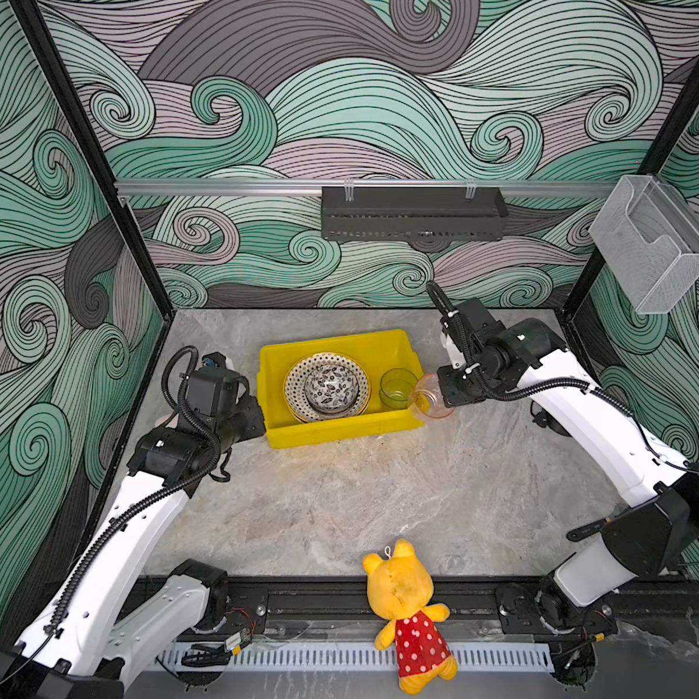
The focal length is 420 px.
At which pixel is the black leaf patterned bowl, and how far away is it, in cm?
(330, 388), 96.1 cm
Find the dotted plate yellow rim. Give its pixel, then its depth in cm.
(321, 387), 95.9 cm
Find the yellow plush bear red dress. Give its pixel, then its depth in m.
(401, 588), 0.703 m
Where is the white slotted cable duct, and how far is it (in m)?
(504, 656), 0.712 m
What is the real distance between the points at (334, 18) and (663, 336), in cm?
91.1
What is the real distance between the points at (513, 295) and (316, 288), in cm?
57.7
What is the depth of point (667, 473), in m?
0.430
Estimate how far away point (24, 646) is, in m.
0.378
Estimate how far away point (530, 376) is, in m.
0.511
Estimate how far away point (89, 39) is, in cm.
76.2
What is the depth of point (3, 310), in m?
0.691
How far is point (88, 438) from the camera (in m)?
0.915
